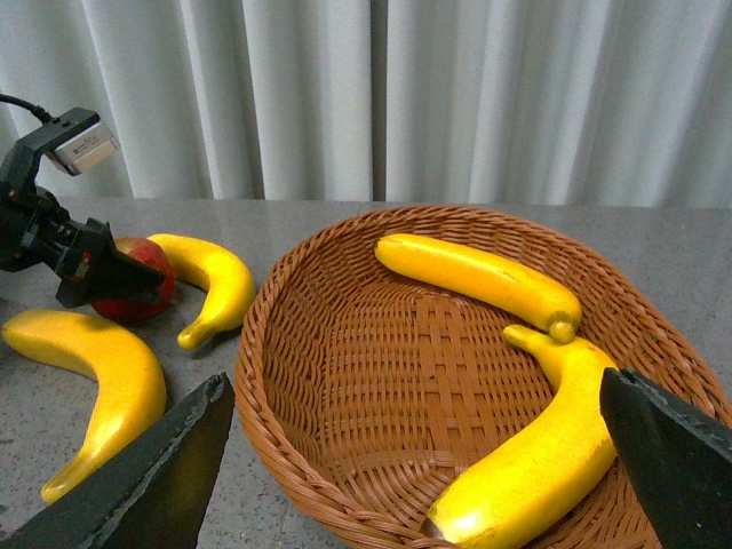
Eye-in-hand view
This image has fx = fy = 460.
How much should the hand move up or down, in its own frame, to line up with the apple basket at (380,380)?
14.6 cm down
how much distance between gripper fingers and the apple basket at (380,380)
21.6 cm
